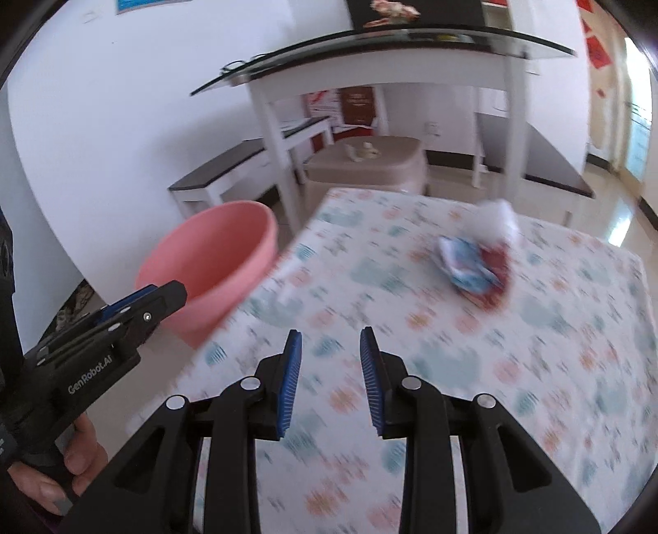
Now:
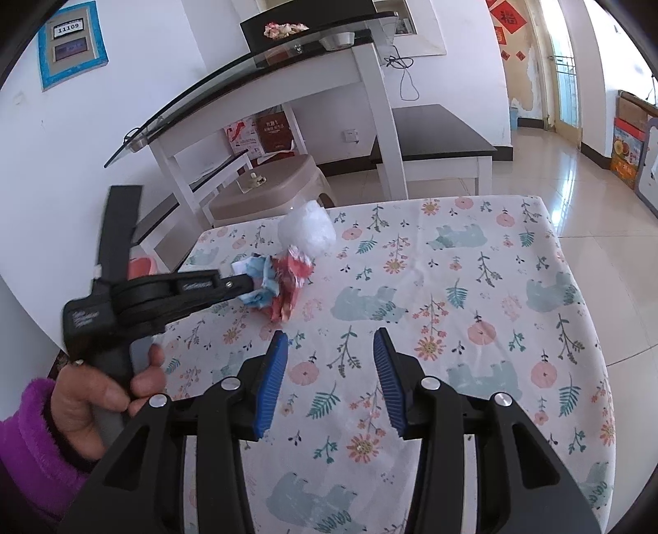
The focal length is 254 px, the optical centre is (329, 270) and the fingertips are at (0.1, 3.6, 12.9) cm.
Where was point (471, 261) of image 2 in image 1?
[603, 296]
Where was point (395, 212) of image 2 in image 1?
[550, 234]
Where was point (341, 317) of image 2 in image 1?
[529, 322]
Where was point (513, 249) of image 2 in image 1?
[625, 295]
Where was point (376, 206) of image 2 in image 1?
[535, 223]
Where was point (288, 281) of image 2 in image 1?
[501, 274]
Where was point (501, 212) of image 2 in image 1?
[617, 260]
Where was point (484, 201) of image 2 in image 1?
[607, 246]
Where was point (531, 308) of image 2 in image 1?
[634, 346]
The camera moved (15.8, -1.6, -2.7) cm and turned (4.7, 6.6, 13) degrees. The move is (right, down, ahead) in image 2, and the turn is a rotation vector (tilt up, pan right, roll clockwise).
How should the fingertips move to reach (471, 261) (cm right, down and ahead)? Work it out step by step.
Match in image 1: (603, 296)
Lens distortion: too large to triangulate
Depth ≈ 21.5 cm
Right of the camera ≈ 13.5 cm
Down from the camera ≈ -0.9 cm
Offset = (right, down, depth) - fingertips = (13.5, -0.9, 21.5) - (0.1, 3.6, 12.9) = (13.4, -4.5, 8.6) cm
Between the fingers? no
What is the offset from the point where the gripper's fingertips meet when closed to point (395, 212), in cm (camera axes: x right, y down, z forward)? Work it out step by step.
Match in image 1: (550, 234)
Lens distortion: too large to triangulate
Depth ≈ 29.2 cm
Right of the camera ≈ 7.9 cm
Down from the camera ≈ -7.1 cm
Offset = (right, down, depth) - fingertips = (7.9, -7.1, 29.2) - (0.1, 3.6, 12.9) = (7.8, -10.7, 16.3) cm
Between the fingers? no
